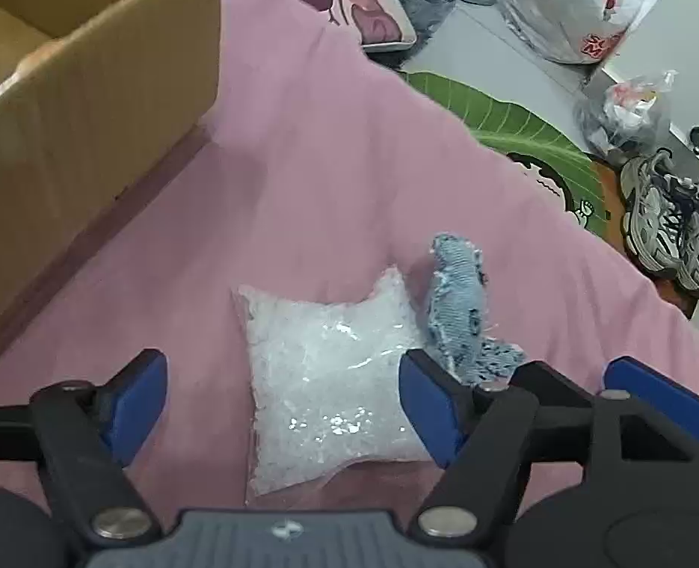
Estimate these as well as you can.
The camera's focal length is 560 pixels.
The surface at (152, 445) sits 166 mm from the camera.
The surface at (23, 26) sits 217 mm from the camera.
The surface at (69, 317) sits 173 mm from the camera.
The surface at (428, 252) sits 230 mm from the camera.
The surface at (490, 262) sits 237 mm from the camera.
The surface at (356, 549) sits 59 mm from the camera.
